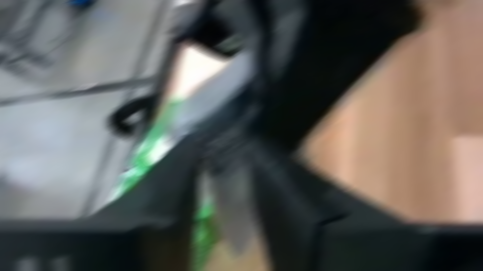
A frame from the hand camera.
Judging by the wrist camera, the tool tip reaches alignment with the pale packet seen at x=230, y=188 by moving down.
